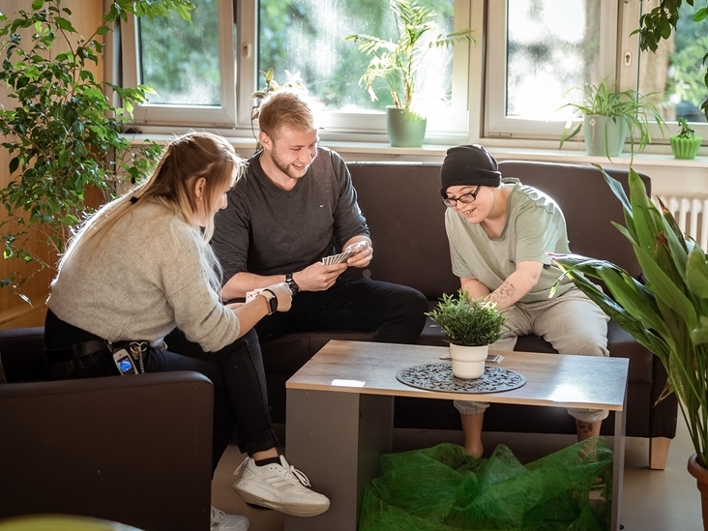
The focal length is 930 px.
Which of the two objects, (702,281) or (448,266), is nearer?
(702,281)

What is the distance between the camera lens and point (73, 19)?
14.2 ft

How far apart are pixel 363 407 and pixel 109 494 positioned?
0.71 meters

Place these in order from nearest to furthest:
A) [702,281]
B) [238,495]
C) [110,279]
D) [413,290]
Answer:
[702,281] < [110,279] < [238,495] < [413,290]

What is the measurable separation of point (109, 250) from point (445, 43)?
268 centimetres

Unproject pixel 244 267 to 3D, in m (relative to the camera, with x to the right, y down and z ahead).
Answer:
(-0.37, 0.01, 3.14)

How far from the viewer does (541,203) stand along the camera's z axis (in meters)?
2.98

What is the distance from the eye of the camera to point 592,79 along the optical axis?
4.47 meters

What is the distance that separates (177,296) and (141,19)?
3016mm

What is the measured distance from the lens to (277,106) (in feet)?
10.2

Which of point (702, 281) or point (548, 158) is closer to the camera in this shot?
point (702, 281)

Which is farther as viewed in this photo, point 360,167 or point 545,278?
point 360,167

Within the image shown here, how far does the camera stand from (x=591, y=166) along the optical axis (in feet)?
12.1

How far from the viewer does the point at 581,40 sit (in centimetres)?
446

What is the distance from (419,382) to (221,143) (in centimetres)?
78

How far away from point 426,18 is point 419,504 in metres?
2.85

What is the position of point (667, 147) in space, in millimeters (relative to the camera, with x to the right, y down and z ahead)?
(1518, -571, 4506)

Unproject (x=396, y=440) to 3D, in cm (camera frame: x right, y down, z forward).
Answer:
(14, 60, 320)

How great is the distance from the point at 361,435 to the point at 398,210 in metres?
1.34

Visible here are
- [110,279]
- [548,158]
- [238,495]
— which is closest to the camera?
[110,279]

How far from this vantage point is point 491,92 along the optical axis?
4574 mm

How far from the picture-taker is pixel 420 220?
11.5 feet

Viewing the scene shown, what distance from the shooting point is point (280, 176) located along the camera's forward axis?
3216 mm
